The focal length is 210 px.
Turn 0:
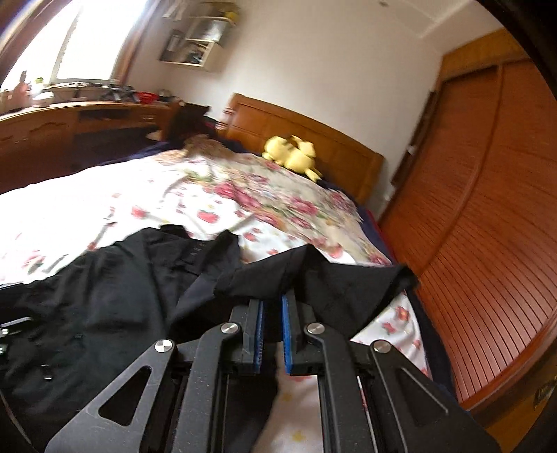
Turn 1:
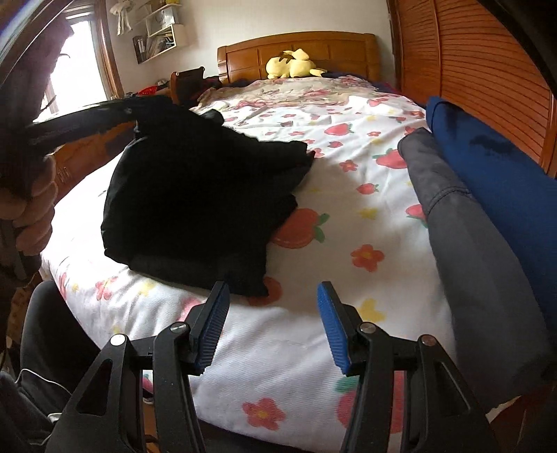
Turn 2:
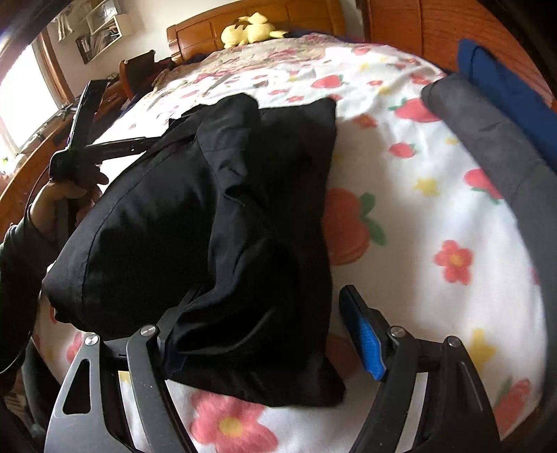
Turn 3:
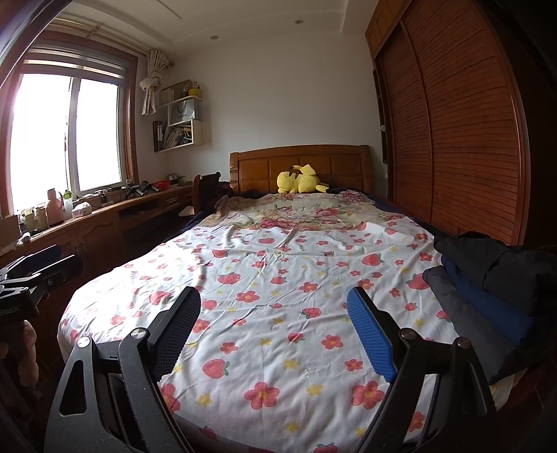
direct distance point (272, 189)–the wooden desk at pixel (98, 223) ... 153.0 cm.
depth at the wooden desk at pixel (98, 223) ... 96.7 cm.
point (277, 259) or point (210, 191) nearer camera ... Point (277, 259).
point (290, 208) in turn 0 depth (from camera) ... 104.1 cm.
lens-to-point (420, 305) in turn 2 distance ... 9.5 cm.
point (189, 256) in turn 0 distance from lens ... 46.0 cm.
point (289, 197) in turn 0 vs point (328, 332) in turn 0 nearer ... Point (328, 332) in turn 0.
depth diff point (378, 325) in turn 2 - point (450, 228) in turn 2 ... -4.2 cm.
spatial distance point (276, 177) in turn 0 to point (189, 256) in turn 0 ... 97.8 cm.
